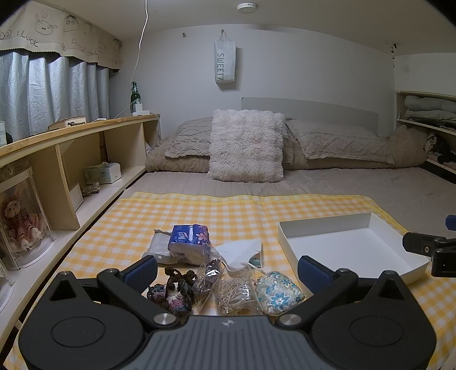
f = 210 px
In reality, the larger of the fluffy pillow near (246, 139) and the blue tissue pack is the fluffy pillow.
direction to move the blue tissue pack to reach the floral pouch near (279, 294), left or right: right
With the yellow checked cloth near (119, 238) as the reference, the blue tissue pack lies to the right in the picture.
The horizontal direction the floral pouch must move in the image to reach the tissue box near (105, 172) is left.
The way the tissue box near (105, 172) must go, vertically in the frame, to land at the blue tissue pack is down.
